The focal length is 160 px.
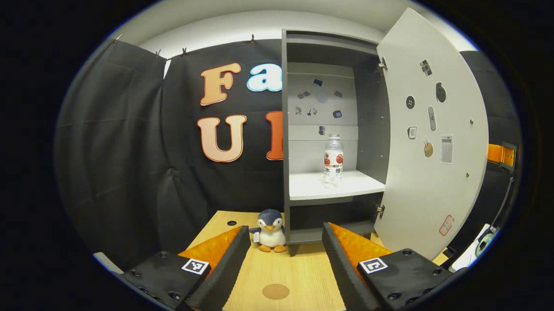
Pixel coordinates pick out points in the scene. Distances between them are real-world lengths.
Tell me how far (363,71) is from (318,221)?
79.2 centimetres

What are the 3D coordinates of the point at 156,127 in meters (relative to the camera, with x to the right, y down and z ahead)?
(-0.816, -0.213, 0.803)

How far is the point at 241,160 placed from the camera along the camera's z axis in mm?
917

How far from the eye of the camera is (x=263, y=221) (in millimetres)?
544

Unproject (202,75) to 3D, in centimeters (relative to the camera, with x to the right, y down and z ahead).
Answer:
(-53.0, -63.3, 86.5)

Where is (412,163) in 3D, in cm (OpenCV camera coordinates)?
(36.6, 2.5, 30.3)

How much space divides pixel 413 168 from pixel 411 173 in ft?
0.058

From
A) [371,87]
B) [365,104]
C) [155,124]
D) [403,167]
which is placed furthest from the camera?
[155,124]

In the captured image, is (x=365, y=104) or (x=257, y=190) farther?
(x=257, y=190)

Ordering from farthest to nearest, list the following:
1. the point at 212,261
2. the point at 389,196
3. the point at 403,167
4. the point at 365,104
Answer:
1. the point at 365,104
2. the point at 389,196
3. the point at 403,167
4. the point at 212,261

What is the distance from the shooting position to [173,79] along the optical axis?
85.0 centimetres

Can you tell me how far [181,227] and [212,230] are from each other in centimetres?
37.1

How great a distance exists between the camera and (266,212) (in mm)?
564

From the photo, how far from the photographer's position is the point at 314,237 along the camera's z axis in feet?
1.592

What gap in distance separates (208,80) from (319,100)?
0.749 metres

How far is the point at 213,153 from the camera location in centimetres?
92.8

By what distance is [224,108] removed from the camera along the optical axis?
34.91 inches

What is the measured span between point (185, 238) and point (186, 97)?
3.786 feet

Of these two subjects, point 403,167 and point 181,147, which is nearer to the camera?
point 403,167

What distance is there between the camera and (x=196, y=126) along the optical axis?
0.916 m

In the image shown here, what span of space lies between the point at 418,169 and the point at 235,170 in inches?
35.57

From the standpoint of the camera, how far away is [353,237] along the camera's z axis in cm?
10.1

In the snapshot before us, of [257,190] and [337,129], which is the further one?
[257,190]
